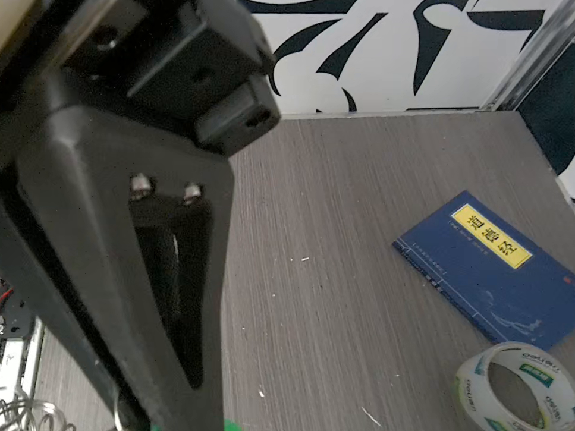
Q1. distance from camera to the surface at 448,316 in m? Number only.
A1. 0.552

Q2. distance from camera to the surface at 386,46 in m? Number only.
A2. 0.719

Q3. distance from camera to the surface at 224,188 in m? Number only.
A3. 0.123

